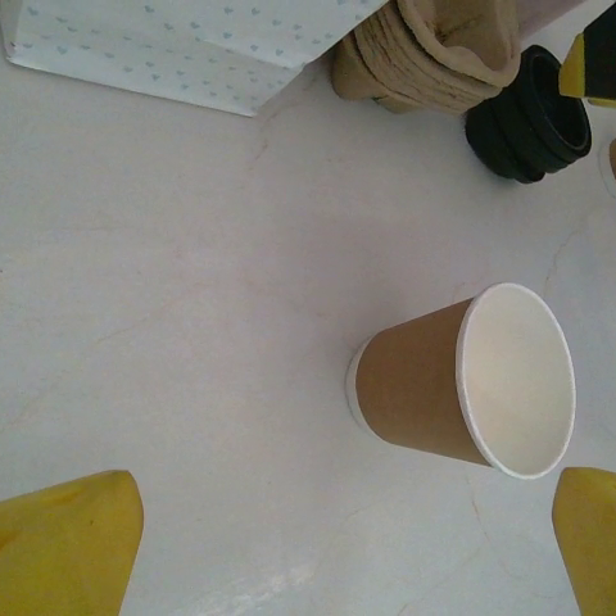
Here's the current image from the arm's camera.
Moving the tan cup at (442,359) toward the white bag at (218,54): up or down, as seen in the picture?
Up
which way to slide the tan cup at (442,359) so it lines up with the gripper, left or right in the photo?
Left
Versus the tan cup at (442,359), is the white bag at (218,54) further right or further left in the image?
Left
